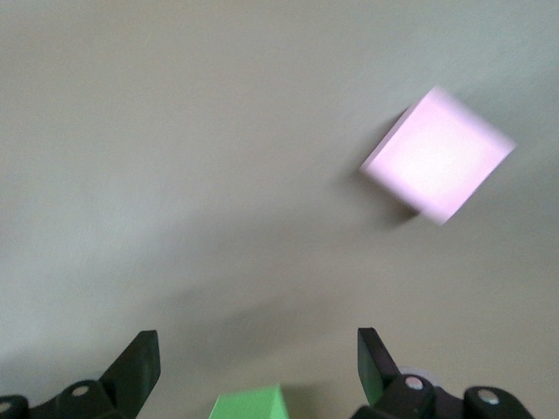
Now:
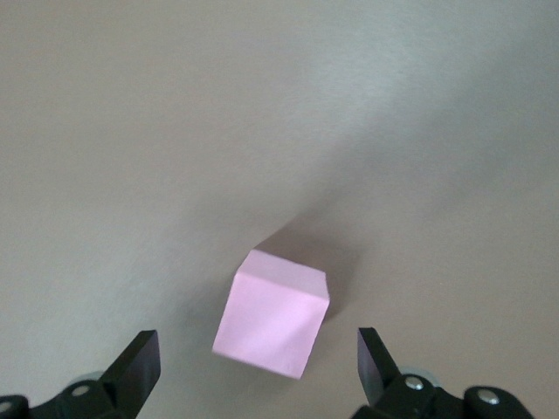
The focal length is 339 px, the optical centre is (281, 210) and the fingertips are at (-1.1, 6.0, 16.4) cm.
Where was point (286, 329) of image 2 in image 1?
[452, 166]
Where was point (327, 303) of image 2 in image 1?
[508, 150]
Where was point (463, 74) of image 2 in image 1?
out of view
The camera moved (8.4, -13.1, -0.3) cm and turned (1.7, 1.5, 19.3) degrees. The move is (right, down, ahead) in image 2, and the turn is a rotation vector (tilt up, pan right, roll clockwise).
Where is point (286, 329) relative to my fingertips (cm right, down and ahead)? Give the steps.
Match in image 1: (452, 166)
Lens distortion: small
With the camera's turn undone = (452, 166) rotated by (-1.7, -1.5, -19.3) degrees = (418, 125)
Shift in y = 125 − 329 = -204 px
Pixels from centre = 125 − 210 = -85 px
Depth = (focal length × move down − pixels from centre × move ahead) ÷ shift = (339 × (-13.1) − (-85) × (-0.3)) ÷ (-204) = (-4440.9 − 25.5) ÷ (-204) = -4466.4 ÷ (-204) = 21.9 cm
Right of the camera = (x − centre x) × depth ÷ focal length = (286 − 281) × 21.9 ÷ 339 = 0.3 cm
Down from the camera = (y − centre y) × depth ÷ focal length = (329 − 210) × 21.9 ÷ 339 = 7.7 cm
From the fingertips = (right, down, depth) − fingertips = (0.3, 7.7, 21.9) − (-1.1, 6.0, 16.4) = (1.4, 1.7, 5.5) cm
Between the fingers? no
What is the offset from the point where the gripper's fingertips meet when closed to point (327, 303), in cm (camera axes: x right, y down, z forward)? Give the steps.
Match in image 1: (508, 150)
Lens distortion: small
With the camera's turn undone = (508, 150) rotated by (-1.7, -1.5, -19.3) degrees = (464, 93)
Shift in y = 93 − 303 = -210 px
Pixels from centre = 93 − 210 = -117 px
Depth = (focal length × move down − pixels from centre × move ahead) ÷ shift = (339 × (-13.1) − (-117) × (-0.3)) ÷ (-210) = (-4440.9 − 35.1) ÷ (-210) = -4476 ÷ (-210) = 21.3 cm
Right of the camera = (x − centre x) × depth ÷ focal length = (327 − 281) × 21.3 ÷ 339 = 2.9 cm
Down from the camera = (y − centre y) × depth ÷ focal length = (303 − 210) × 21.3 ÷ 339 = 5.8 cm
From the fingertips = (right, down, depth) − fingertips = (2.9, 5.8, 21.3) − (-1.1, 6.0, 16.4) = (4.0, -0.2, 4.9) cm
Between the fingers? no
